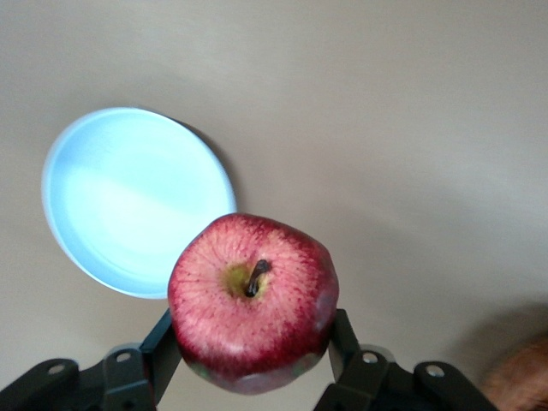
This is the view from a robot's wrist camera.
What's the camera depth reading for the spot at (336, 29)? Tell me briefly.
Roughly 294 mm.
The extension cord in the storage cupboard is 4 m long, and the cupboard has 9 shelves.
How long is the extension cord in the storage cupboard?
4 m long
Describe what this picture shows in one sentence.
A red apple sits between two black gripper fingers, with a light blue plate beside it on a plain surface.
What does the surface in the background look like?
It is a plain, smooth surface in a light greyish beige.
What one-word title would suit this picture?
Apple
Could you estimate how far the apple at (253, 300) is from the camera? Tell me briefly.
125 mm from the camera.
